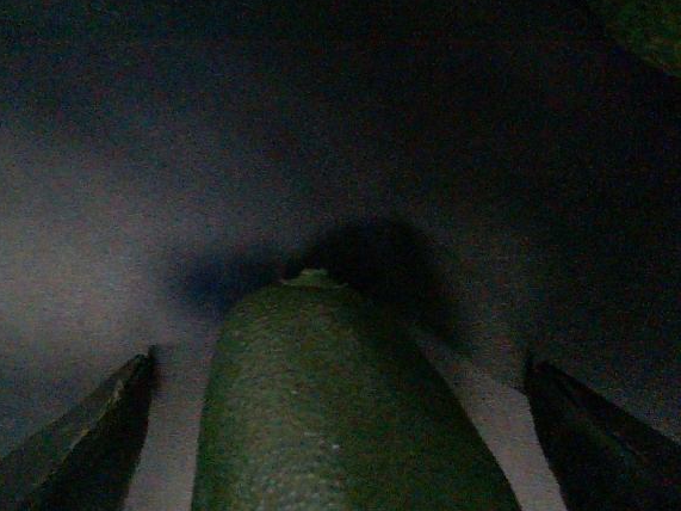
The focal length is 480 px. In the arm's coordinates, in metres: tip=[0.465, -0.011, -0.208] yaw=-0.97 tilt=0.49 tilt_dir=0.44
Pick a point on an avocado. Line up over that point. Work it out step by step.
Avocado: at (336, 456)
Spot straight below the gripper: (338, 375)
Offset right in the picture: about -0.007 m
Offset up in the picture: about 0.001 m
Picture right, in the arm's axes = (cos(yaw), sin(yaw)) = (cos(-0.97), sin(-0.97)) = (0.565, -0.825)
Picture up, in the arm's axes = (-sin(yaw), cos(yaw)) = (0.825, 0.565)
Move = offset right * picture right + offset up * picture up = -0.007 * (0.565, -0.825) + 0.001 * (0.825, 0.565) = (-0.003, 0.006) m
New position = tip + move = (0.465, -0.011) + (-0.003, 0.006) = (0.462, -0.005) m
Length of the move = sqrt((-0.003)^2 + 0.006^2) = 0.007 m
Lined up already (within 0.02 m)? 0.007 < 0.02, so yes
